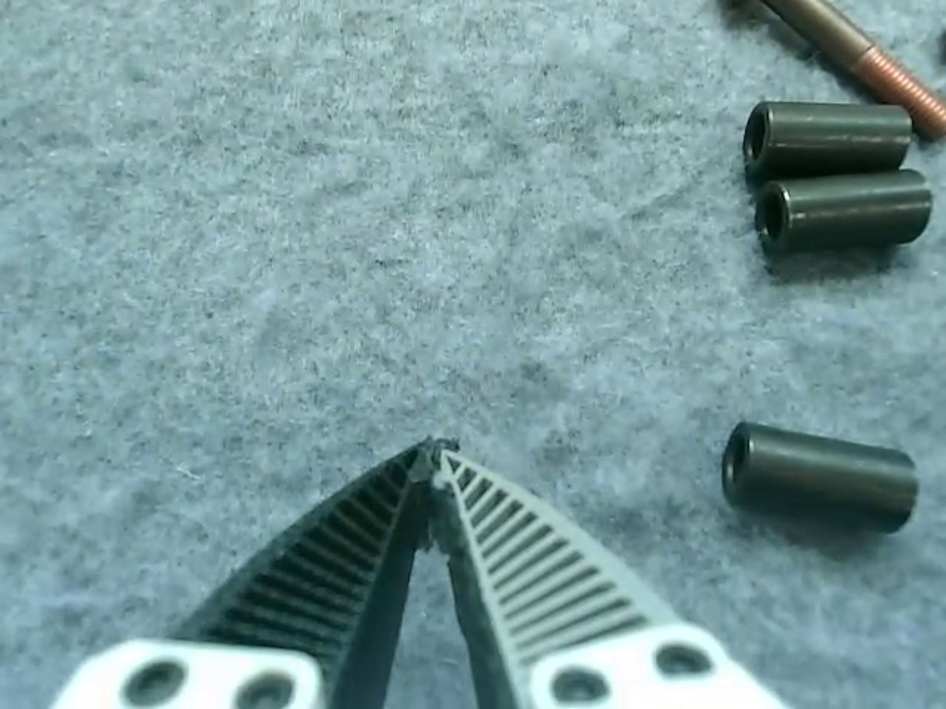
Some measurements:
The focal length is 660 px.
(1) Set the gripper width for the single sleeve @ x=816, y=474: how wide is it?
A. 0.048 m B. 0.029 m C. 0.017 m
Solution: C
